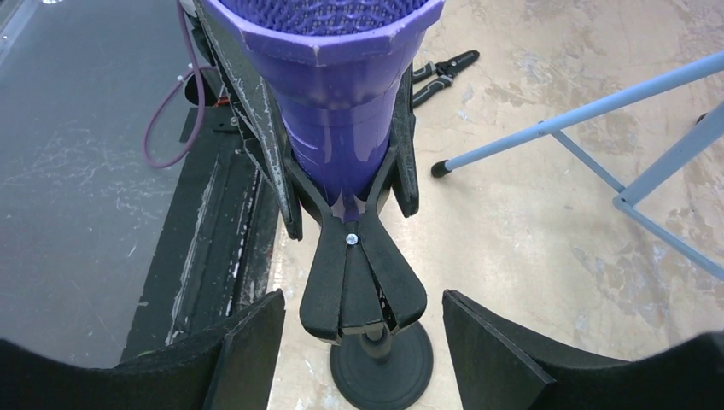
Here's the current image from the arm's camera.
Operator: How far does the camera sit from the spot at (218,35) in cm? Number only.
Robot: 14.8
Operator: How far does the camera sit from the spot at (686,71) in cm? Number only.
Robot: 26.7
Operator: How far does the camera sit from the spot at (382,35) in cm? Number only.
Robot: 8.1
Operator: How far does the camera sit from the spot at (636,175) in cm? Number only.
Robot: 47.7
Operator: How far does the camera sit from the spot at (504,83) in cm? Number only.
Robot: 56.2
